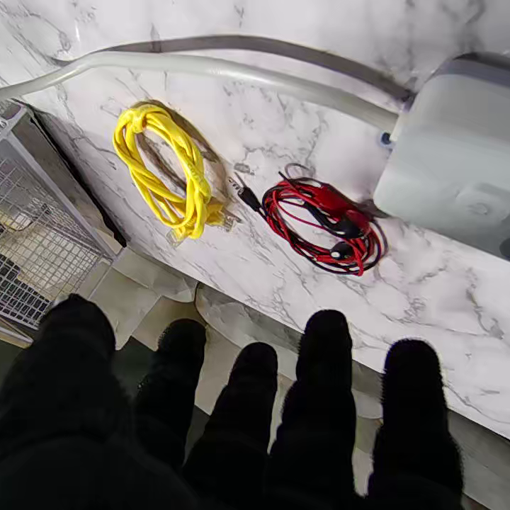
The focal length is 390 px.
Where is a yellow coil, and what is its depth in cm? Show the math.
Position in the image: (185, 213)
Endpoints: (133, 107), (203, 230)
Span in pixels = sqrt((203 - 133)**2 + (230 - 107)**2) = 142 px
True span ~ 8.8 cm
Depth = focal length * true span / span in pixels = 390 * 8.8 / 142 = 24.2 cm
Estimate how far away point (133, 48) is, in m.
0.190
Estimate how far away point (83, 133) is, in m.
0.310
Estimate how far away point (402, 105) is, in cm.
13.7
